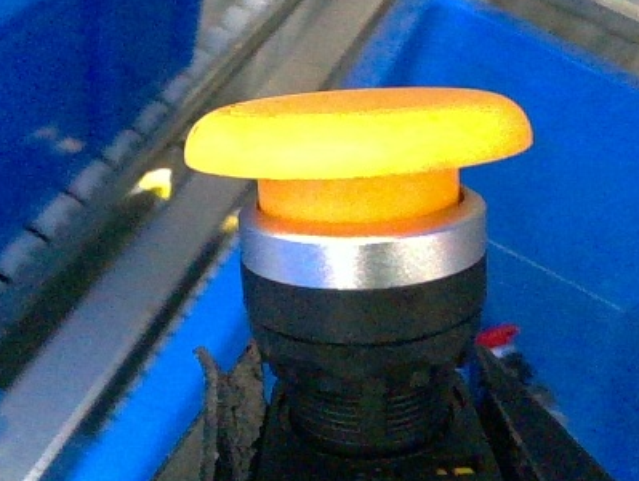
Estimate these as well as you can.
the yellow button at (361, 151) distance from viewpoint: 64 millimeters
depth margin the spot at (388, 32) over the spot at (223, 396): 295 millimeters
distance from the spot at (609, 327) to the yellow button at (361, 151): 458 millimeters
the spot at (361, 414) depth (from camera): 74 millimeters
the spot at (609, 327) compared to the spot at (156, 438), nearer: The spot at (156, 438)
camera-to-spot at (308, 68) distance: 484 millimeters
